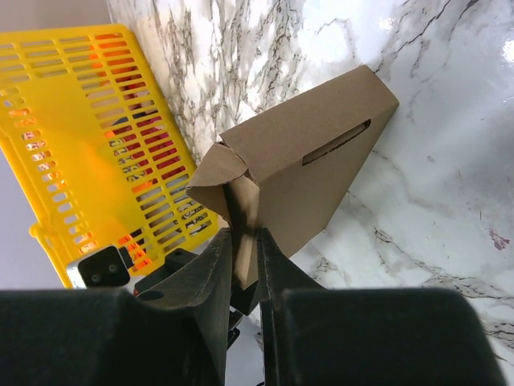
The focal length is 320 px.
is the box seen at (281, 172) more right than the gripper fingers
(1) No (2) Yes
(2) Yes
